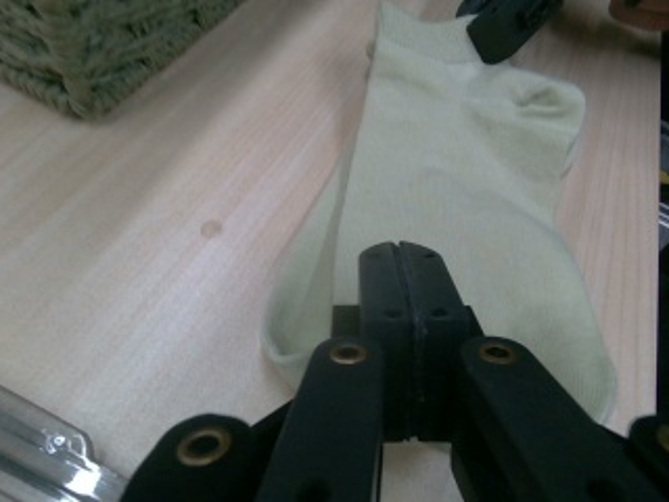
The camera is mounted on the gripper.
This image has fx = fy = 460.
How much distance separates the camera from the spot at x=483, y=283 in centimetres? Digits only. 12.8
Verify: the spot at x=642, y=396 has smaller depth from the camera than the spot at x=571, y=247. Yes.
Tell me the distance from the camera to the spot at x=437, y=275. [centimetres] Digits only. 9.1
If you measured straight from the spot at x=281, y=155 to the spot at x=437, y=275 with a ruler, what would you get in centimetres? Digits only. 8.5
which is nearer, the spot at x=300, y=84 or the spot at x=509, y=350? spot at x=509, y=350
